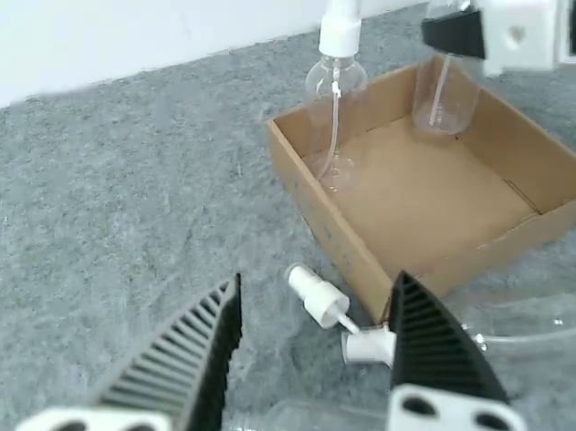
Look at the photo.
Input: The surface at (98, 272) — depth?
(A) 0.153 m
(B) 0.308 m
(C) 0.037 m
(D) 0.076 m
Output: (B)
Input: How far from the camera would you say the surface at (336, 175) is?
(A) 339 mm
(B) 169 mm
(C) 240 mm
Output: (A)
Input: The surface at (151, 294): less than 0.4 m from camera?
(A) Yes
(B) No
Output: (A)
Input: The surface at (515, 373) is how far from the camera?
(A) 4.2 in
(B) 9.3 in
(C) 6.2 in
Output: (B)
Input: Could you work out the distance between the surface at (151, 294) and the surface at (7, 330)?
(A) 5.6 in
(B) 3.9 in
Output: (B)
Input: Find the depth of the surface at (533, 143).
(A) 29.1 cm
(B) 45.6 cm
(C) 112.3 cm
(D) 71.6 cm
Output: (A)
